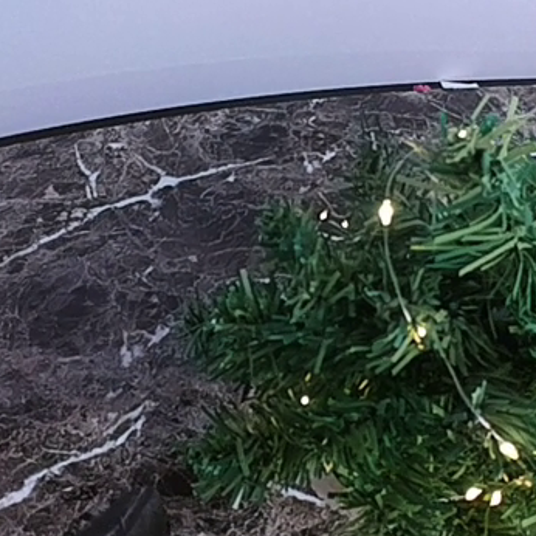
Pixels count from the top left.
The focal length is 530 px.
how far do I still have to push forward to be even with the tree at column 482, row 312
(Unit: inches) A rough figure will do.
3 inches
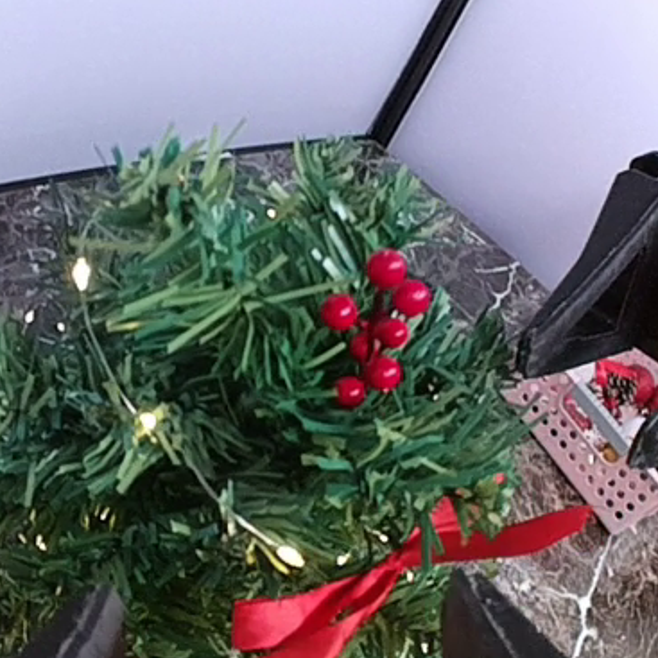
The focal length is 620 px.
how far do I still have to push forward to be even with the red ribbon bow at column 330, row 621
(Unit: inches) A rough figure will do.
1 inch
